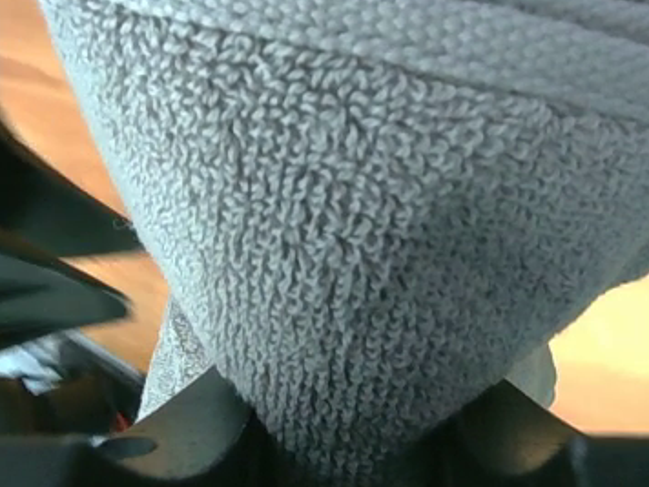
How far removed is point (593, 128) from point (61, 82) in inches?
26.90

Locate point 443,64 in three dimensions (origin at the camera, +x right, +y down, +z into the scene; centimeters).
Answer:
(1.1, -1.6, 6.2)

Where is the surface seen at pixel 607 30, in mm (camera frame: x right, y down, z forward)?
(26, -20, 63)

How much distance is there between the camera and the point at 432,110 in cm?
6.4

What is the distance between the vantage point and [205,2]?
6.3 cm

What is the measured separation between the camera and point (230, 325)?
8.1cm

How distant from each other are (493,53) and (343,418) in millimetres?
45

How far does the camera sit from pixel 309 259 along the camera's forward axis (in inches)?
2.86

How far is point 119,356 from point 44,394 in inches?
3.07

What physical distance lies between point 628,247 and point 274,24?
0.045 m

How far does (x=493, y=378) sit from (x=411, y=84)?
1.56 inches

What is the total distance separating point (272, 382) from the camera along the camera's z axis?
0.083 metres

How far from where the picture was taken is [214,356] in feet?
0.287

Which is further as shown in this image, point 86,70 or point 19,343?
point 19,343

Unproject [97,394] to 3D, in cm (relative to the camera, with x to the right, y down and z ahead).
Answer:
(-20.2, 13.5, 64.9)

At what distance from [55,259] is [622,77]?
0.947ft

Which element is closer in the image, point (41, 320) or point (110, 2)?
point (110, 2)

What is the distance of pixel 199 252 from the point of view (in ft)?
0.256

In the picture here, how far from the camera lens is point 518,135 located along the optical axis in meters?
0.065

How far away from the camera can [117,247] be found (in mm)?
372

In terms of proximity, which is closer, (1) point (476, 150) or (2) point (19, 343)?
(1) point (476, 150)
